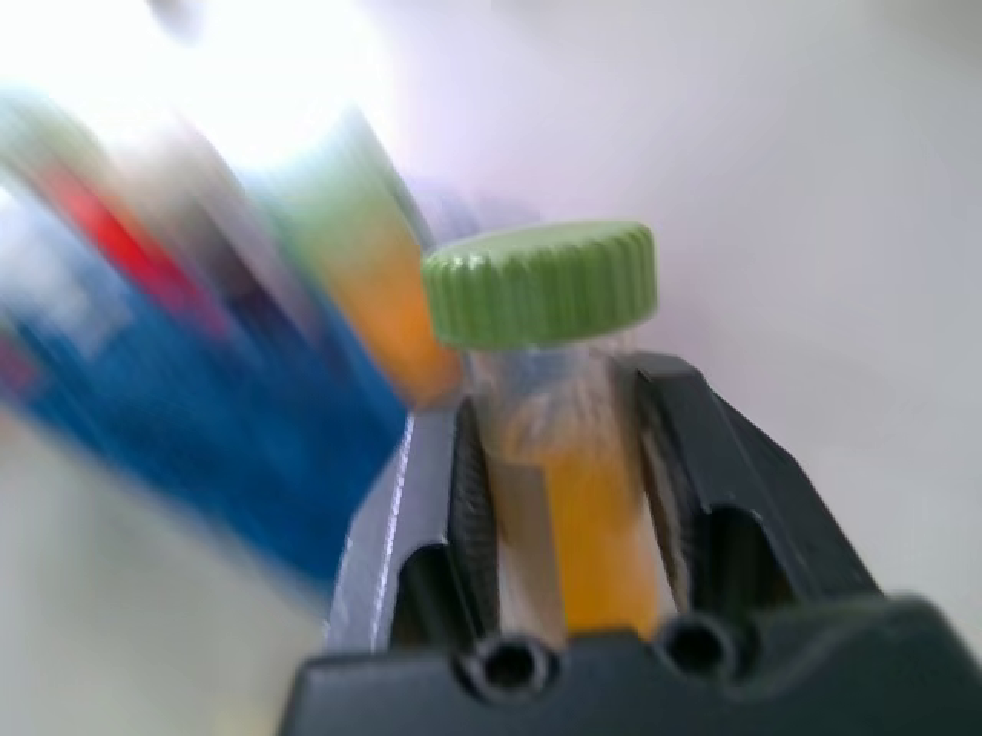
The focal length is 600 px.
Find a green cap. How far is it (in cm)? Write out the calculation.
Location: (550, 284)
Endpoints: (429, 298), (654, 273)
Span in the image = √((654 − 429)² + (298 − 273)²) = 226 px
Actual span ≈ 2.9 cm
Depth = focal length × actual span / span in the image = 600 × 2.9 / 226 = 7.7 cm
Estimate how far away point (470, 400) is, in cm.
8.7
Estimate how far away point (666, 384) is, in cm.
8.1
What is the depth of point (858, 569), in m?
0.063
